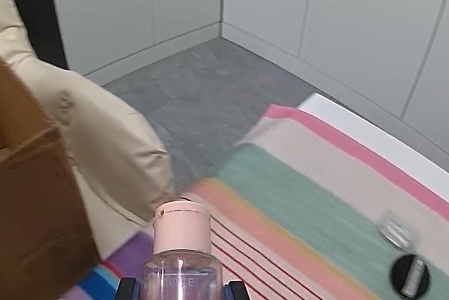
Can you estimate how wide the pale pink cap actually is, in cm? Leave out the unit.
1.9

Give me the depth of the cream armchair. (in cm) Leave out the unit.
42.2

Measure the straight-line distance from the pale pink cap @ (180, 221) to the cream armchair @ (120, 162). (in cm) Leave out the unit.
31.1

